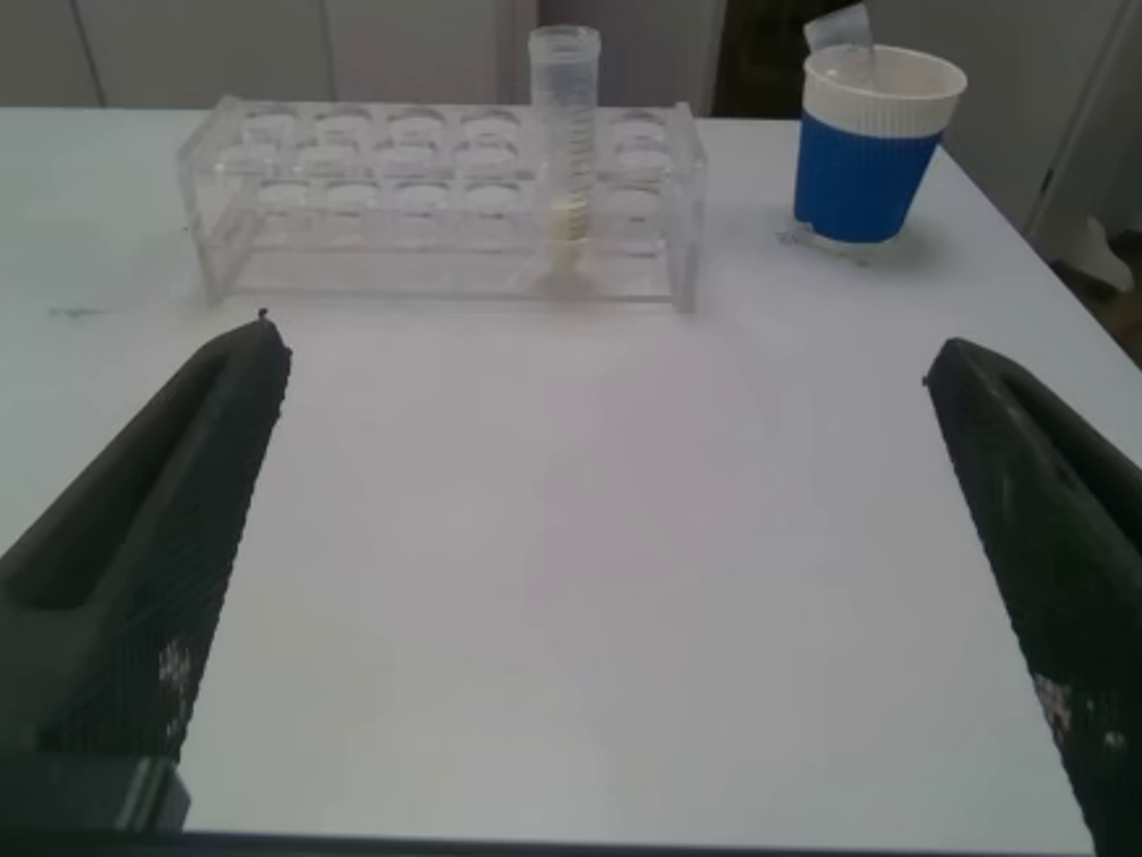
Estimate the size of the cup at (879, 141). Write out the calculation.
Actual size ≈ 10.1 cm
Opposite edges: (871, 245), (888, 47)
Size in pixels = √((888 − 871)² + (245 − 47)²) = 199 px
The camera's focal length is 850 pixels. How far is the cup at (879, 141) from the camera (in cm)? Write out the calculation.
Depth = focal length × actual size / size in pixels = 850 × 10.1 / 199 = 43.1 cm
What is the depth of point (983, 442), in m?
0.107
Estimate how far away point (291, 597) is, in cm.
28.2
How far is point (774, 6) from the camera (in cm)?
265.2
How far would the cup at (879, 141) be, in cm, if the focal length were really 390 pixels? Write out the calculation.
Depth = focal length × actual size / size in pixels = 390 × 10.1 / 199 = 19.8 cm
